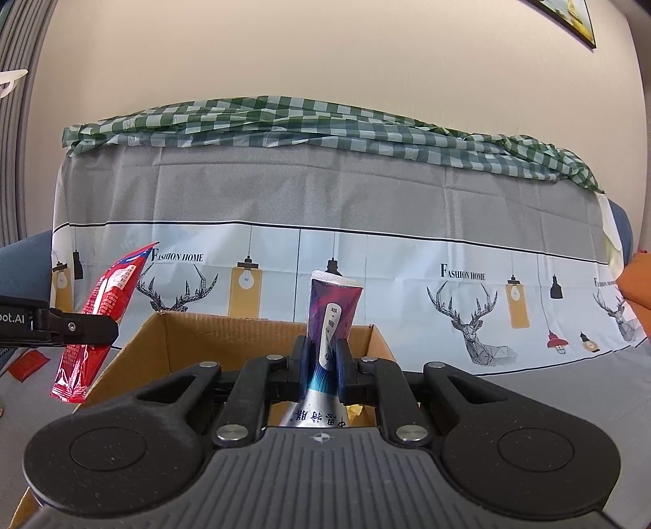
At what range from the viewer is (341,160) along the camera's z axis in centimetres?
60.1

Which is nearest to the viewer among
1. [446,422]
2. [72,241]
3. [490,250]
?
[446,422]

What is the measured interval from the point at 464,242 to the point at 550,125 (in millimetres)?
681

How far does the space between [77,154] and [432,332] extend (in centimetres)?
87.6

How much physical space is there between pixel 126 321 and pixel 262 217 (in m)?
0.35

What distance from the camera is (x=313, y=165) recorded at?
23.31 inches

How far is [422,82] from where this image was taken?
0.70 meters

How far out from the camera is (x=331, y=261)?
1.977ft

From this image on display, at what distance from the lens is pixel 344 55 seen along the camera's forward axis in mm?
671

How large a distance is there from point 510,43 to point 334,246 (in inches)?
38.69

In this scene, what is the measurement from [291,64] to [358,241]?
51.7 cm

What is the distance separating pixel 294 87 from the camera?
68.7cm

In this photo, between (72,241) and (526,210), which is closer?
(72,241)

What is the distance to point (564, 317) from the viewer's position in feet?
2.00

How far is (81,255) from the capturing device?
52.6cm

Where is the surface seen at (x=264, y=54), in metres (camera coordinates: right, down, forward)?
(-0.156, -0.586, 0.652)

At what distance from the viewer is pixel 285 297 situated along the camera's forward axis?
0.59 metres

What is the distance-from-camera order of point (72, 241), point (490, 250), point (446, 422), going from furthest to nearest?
point (490, 250)
point (72, 241)
point (446, 422)

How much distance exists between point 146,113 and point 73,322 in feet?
2.09

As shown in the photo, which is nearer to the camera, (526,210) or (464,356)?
(464,356)

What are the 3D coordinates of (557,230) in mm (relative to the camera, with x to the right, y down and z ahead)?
(676, -122, 677)

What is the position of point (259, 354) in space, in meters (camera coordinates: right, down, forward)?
(-0.078, 0.102, 0.364)
